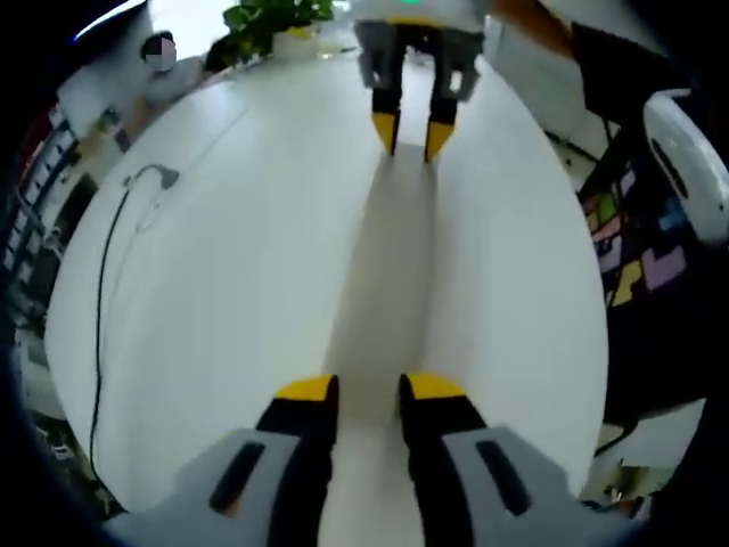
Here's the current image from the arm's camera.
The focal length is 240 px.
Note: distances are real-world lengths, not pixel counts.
Based on this photo, what's the distance between the point at [379, 264] and the point at [271, 157]?
Answer:
22 cm
How far is the point at [271, 157] from me, looking through this camera?
Answer:
25 cm
How long would a straight line from the point at [261, 323] to the point at [195, 325] be?
Answer:
7 cm
hey which is further back, the point at [510, 201] or the point at [195, 325]
Answer:
the point at [510, 201]
The point at [379, 264] is how far from the camera?
Answer:
15 cm
Measure how far the point at [270, 277] and the point at [510, 201] are from each other.
Answer:
25 cm
Please report the distance between the lens and the point at [261, 323].
Answer:
17 cm
